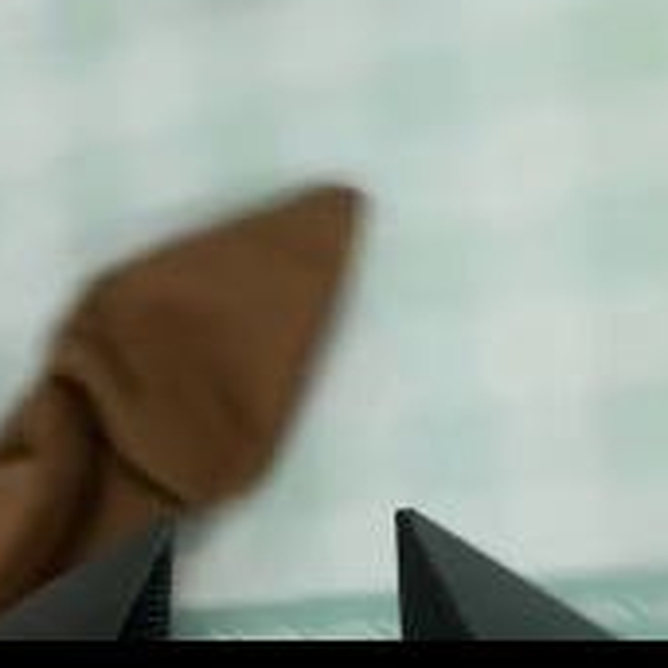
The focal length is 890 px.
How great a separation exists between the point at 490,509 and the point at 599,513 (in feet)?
0.142

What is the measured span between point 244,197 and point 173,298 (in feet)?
0.188

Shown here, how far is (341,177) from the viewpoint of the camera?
394 millimetres

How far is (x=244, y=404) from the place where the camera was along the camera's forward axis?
391 mm

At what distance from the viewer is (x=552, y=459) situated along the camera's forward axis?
371 mm

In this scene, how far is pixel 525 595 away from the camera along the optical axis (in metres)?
0.150

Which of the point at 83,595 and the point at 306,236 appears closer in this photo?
the point at 83,595

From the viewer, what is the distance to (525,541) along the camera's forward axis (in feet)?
1.235

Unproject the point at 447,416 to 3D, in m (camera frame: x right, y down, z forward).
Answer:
(0.048, 0.035, 0.385)

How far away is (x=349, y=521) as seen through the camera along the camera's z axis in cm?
40.2

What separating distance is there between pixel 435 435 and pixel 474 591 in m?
0.237

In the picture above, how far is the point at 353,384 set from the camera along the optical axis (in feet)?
1.308

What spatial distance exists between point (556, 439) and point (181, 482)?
6.26 inches

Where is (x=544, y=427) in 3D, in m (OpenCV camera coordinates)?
(0.086, 0.039, 0.372)

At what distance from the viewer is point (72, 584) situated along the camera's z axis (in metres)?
0.145

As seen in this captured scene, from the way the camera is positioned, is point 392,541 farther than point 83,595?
Yes

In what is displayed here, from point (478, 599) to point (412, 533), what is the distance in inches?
1.35

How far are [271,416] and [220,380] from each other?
2.7cm

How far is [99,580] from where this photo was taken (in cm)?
14.8

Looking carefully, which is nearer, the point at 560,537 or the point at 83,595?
the point at 83,595

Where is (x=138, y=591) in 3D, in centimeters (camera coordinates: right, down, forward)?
(-3.4, 4.4, 15.1)
